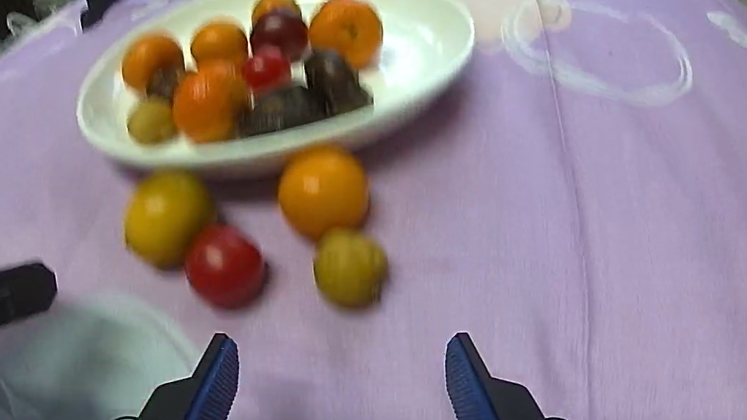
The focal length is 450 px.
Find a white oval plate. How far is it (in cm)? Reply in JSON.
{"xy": [428, 25], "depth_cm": 28.3}
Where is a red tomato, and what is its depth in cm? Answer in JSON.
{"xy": [224, 266], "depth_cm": 16.2}
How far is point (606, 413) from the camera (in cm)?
12.5
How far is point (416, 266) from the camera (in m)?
0.178
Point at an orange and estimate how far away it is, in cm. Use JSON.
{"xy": [323, 194], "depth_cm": 17.5}
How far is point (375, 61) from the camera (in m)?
0.276
